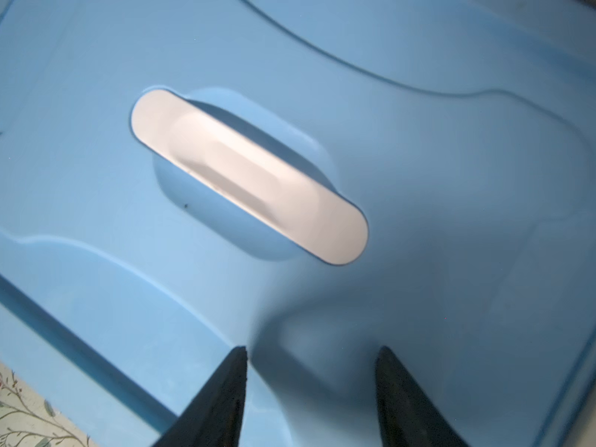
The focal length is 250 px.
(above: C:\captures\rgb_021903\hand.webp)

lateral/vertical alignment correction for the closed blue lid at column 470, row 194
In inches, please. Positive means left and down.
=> -2.5, -2.0
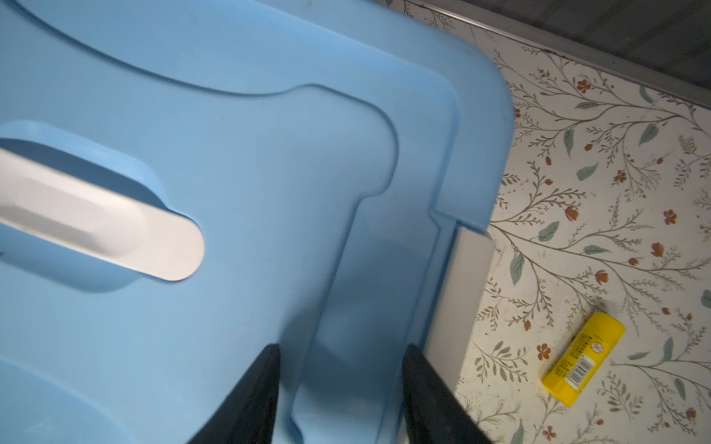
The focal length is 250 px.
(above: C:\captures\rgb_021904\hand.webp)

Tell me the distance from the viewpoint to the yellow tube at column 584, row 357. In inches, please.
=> 10.0
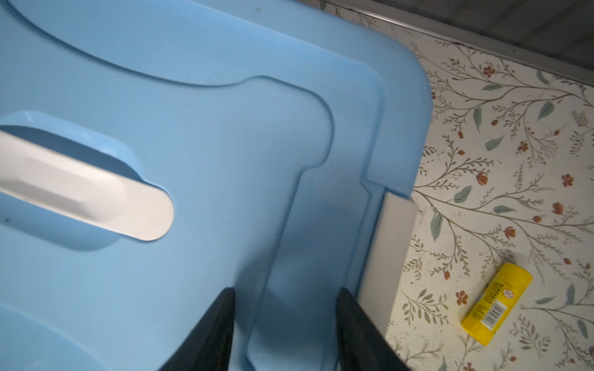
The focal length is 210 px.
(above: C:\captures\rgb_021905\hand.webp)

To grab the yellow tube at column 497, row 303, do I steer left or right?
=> right
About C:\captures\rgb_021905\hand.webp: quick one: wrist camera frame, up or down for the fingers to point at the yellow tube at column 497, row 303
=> down
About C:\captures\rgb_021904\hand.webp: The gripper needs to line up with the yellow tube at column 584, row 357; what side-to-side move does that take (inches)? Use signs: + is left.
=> -9.8
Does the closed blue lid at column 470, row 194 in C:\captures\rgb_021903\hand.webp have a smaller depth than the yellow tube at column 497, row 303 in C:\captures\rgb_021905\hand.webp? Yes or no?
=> Yes.
